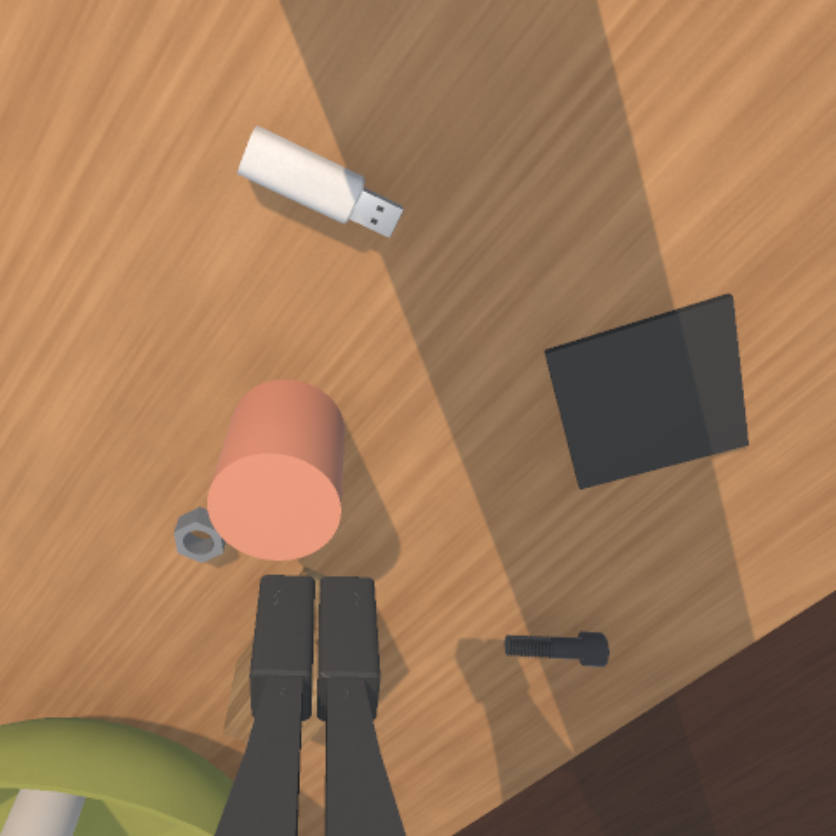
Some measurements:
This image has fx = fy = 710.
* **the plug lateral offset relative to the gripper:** left by 0.2 centimetres
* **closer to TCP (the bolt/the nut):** the nut
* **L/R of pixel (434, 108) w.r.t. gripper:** right
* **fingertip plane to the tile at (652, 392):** 10.2 centimetres
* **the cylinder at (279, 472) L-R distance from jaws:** left by 1.1 centimetres
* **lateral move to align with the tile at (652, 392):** right by 9.9 centimetres
